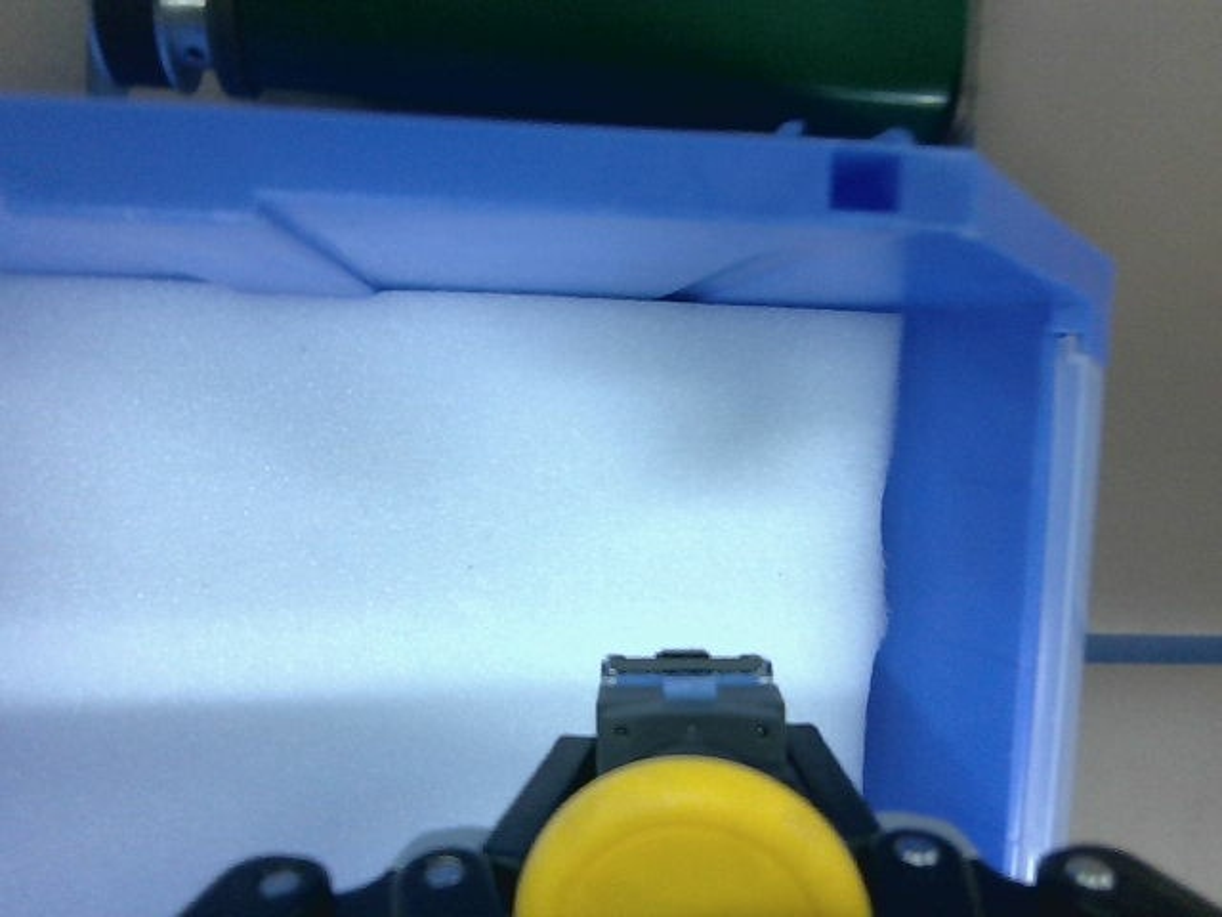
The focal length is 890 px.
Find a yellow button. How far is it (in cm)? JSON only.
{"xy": [680, 835], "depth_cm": 10.2}
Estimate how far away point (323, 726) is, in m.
0.231
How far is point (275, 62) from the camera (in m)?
0.176
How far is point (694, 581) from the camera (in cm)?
24.0
